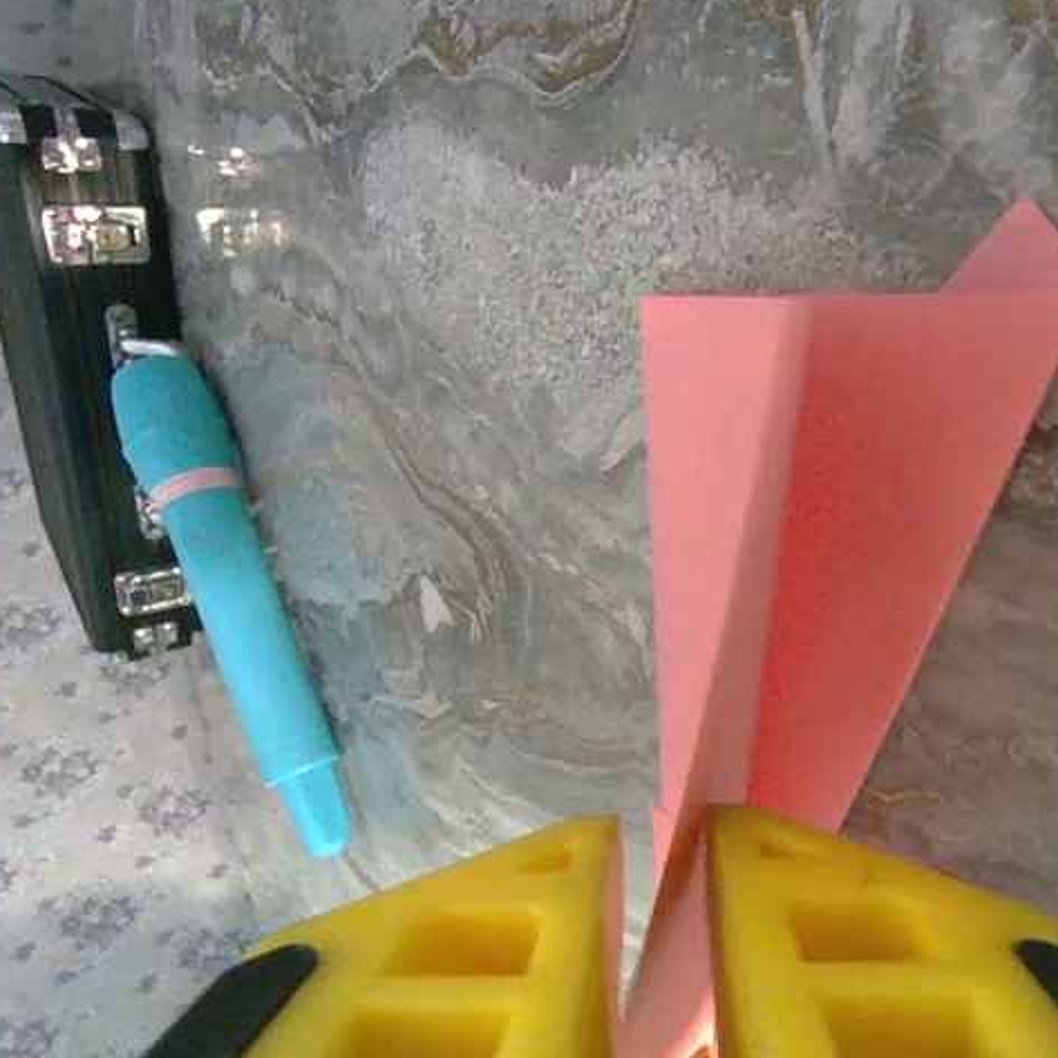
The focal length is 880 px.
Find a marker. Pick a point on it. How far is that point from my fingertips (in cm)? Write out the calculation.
Where the fingertips would meet: pixel (666, 853), depth ≈ 9.3 cm
Marker: pixel (229, 589), depth ≈ 37.5 cm
Forward = object depth − fingertip depth = 37.5 − 9.3 = 28.2 cm
Right of the fingertips ≈ -18.5 cm
Down from the fingertips ≈ -0.6 cm
Distance = √(forward² + right² + down²) = √(28.2² + (-18.5)² + (-0.6)²) = 33.7 cm
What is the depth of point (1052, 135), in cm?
9.8
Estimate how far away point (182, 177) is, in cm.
39.1
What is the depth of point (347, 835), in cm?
37.3
